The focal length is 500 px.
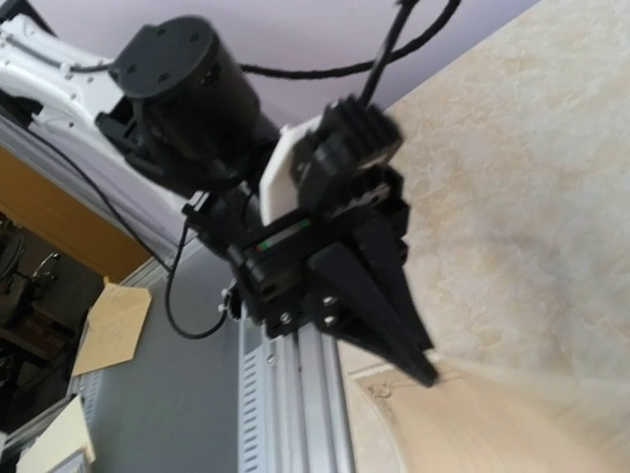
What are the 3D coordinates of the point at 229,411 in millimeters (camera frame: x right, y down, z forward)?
(-88, 190, 528)

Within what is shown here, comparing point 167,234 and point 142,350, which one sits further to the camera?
point 167,234

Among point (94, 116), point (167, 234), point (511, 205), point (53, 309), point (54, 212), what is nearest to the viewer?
point (94, 116)

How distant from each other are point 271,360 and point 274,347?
1.6cm

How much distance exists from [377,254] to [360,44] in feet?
1.614

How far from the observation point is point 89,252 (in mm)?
1573

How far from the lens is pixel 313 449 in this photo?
0.428m

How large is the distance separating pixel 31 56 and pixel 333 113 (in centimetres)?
32.9

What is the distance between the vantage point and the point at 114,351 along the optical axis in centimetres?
79.3

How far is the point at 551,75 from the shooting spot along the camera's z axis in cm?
48.9

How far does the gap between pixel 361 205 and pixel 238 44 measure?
0.471 meters

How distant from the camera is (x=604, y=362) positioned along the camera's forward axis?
1.000ft

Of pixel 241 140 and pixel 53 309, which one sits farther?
pixel 53 309

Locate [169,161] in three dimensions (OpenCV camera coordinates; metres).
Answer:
(-0.087, -0.047, 0.305)

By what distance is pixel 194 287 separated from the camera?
2.427ft

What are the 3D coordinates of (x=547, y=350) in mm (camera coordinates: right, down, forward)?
(172, 82, 339)

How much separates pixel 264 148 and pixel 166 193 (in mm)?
219

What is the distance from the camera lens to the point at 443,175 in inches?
20.41

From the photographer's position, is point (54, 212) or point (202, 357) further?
point (54, 212)

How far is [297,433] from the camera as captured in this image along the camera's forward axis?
44.9 centimetres

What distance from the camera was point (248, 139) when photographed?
0.897 feet

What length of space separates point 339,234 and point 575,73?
38.4 centimetres

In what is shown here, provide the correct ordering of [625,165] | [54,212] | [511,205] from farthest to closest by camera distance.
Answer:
[54,212] → [511,205] → [625,165]
